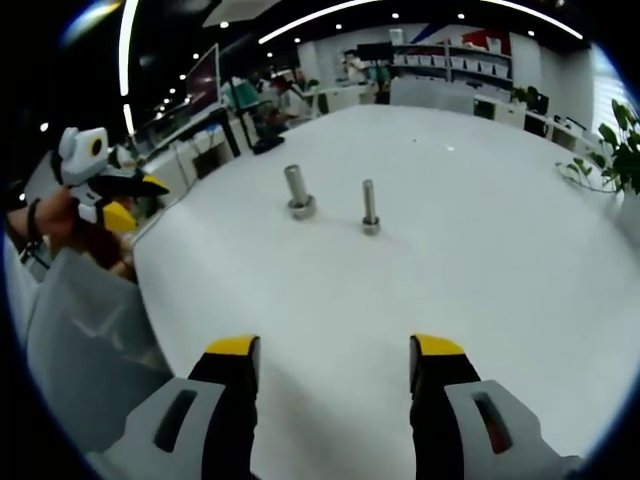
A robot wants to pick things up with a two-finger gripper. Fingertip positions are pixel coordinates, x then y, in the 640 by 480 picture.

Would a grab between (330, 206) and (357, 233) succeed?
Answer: No

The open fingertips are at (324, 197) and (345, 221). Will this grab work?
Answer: No

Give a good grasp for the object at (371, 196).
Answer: [[360, 204], [379, 212]]

